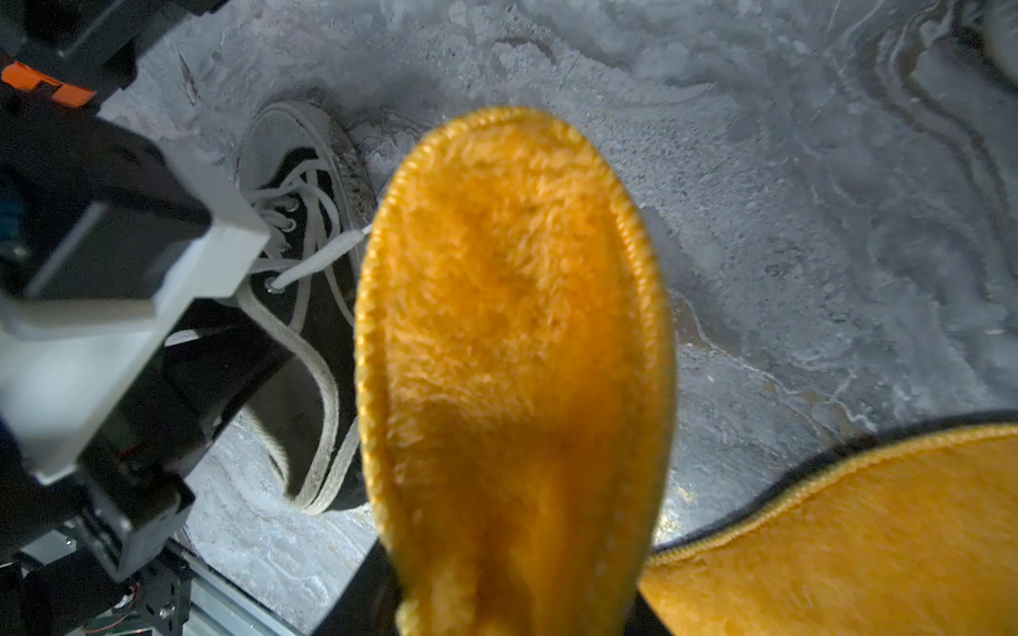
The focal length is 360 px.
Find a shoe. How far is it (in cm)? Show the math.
Position in the image: (302, 175)
Edge pixels: (301, 511), (307, 104)
Size in the image = sqrt((307 - 301)^2 + (511 - 104)^2) = 407 px
Actual size ≈ 22.3 cm
Distance from the camera = focal length * actual size / size in the image = 360 * 22.3 / 407 = 19.7 cm
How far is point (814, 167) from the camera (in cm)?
15.6
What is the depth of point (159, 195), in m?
0.088
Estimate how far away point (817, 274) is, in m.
0.156
